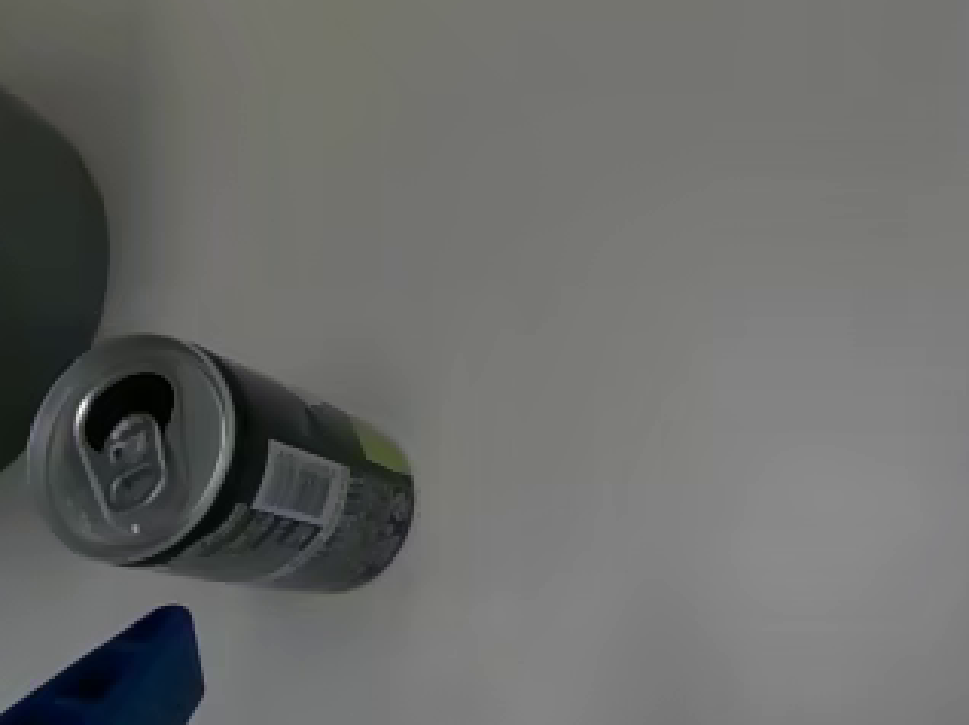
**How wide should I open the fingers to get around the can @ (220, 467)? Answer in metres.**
0.05 metres

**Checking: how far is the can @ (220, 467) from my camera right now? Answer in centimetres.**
27 centimetres

